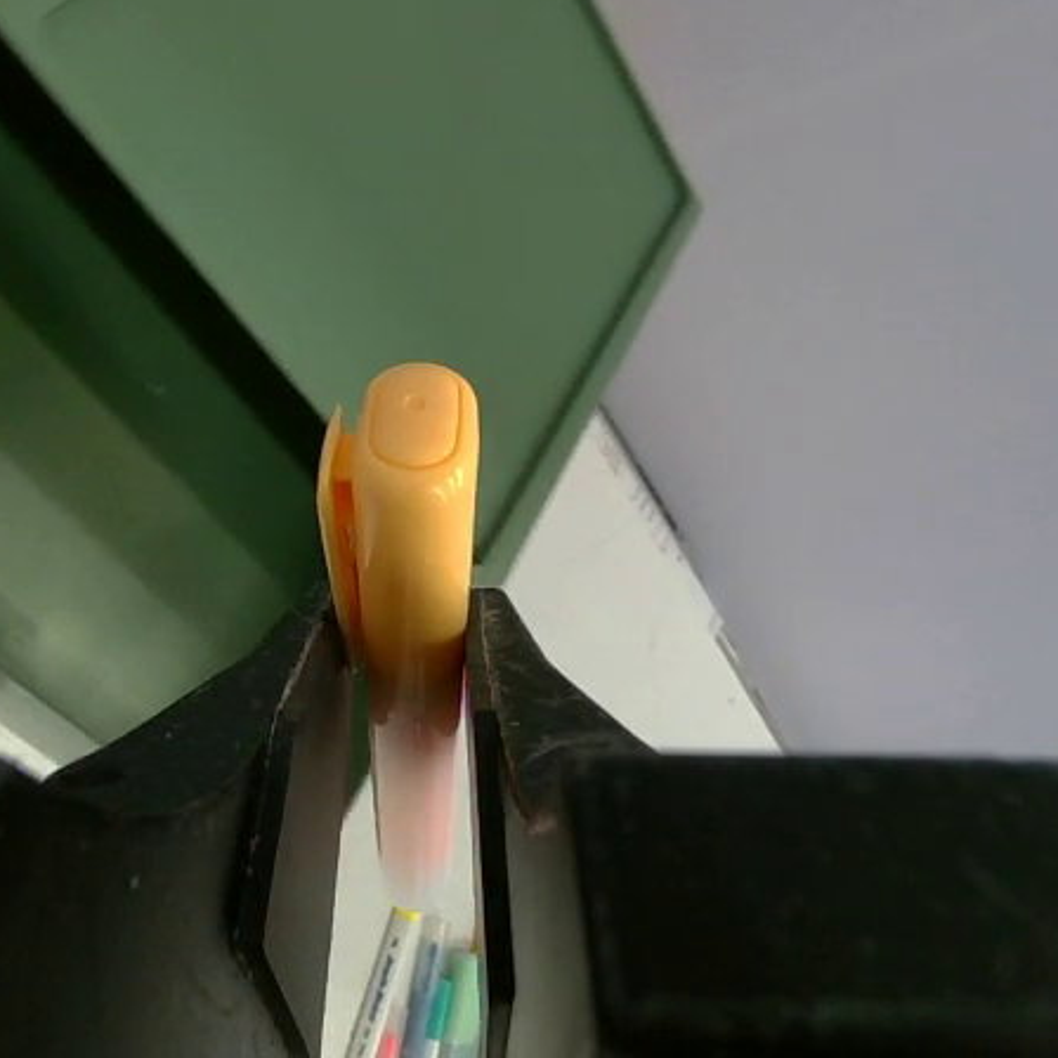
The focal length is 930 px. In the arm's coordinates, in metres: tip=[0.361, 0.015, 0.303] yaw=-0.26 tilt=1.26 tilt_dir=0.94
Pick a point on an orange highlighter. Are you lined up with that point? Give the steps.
Orange highlighter: pixel (397, 485)
Going straight down, the gripper lands at: (36, 635)
Gap right in the picture ≈ -0.036 m (measured parallel to the ground, though from here the point appears right of the landing spot)
Gap up in the picture ≈ 0.009 m
Picture right, in the arm's axes = (cos(yaw), sin(yaw)) = (cos(-0.26), sin(-0.26)) = (0.966, -0.257)
Picture up, in the arm's axes = (-sin(yaw), cos(yaw)) = (0.257, 0.966)
Move = gap right * picture right + gap up * picture up = -0.036 * (0.966, -0.257) + 0.009 * (0.257, 0.966) = (-0.032, 0.018) m
New position = tip + move = (0.361, 0.015) + (-0.032, 0.018) = (0.329, 0.033) m
Distance to move = sqrt((-0.032)^2 + 0.018^2) = 0.037 m
Lined up (within 0.02 m)? 0.037 >= 0.02, so no
